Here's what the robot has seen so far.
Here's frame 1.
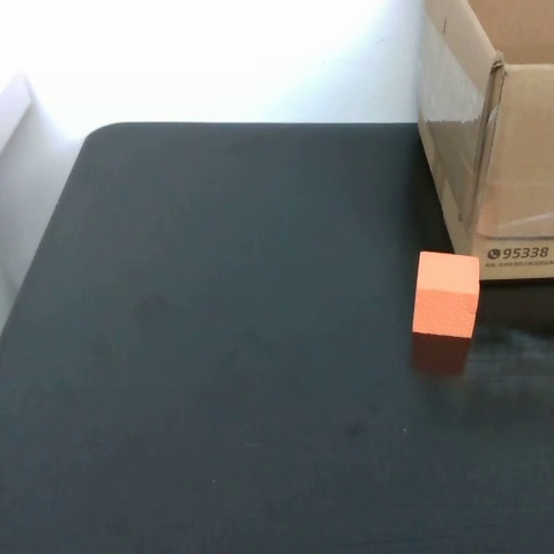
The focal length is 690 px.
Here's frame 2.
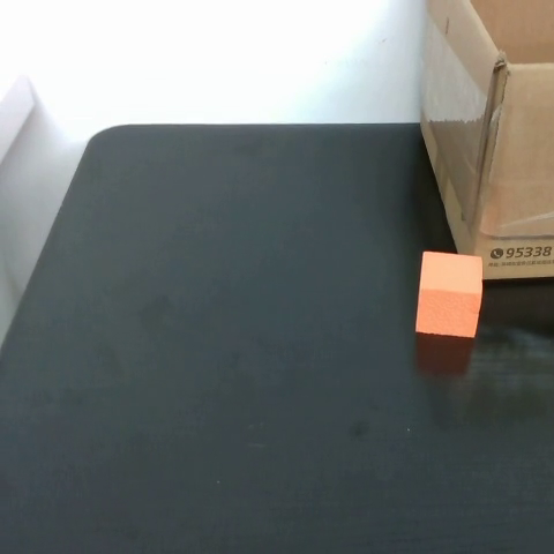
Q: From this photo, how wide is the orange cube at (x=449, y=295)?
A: ~3.7 centimetres
